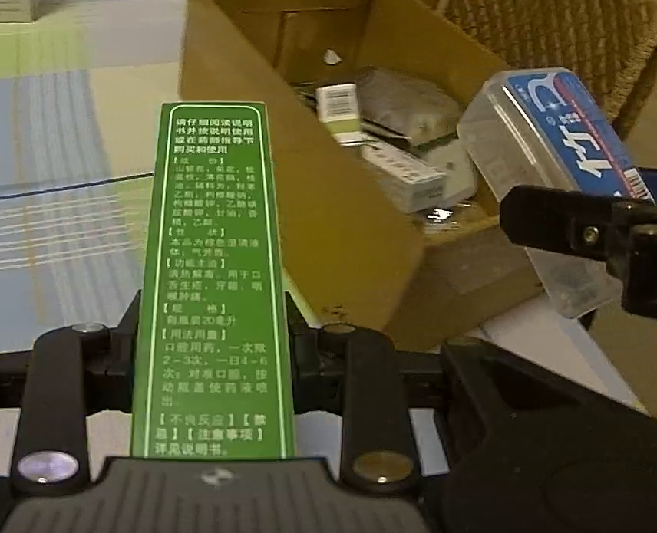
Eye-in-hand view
Which is the far one, the green carton seen at column 213, row 275 or pixel column 402, row 396? The green carton seen at column 213, row 275
i need the depth for pixel column 230, row 116
Round it. 0.15 m
Please report the distance between the lens and pixel column 198, row 402. Round it. 0.10 m
